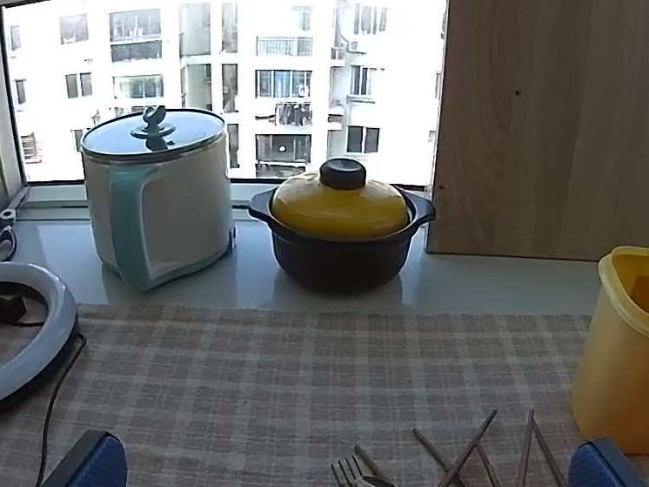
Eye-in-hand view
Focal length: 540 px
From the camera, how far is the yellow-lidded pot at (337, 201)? Roughly 53.7 cm.
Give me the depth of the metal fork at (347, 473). 37.4 cm or so.
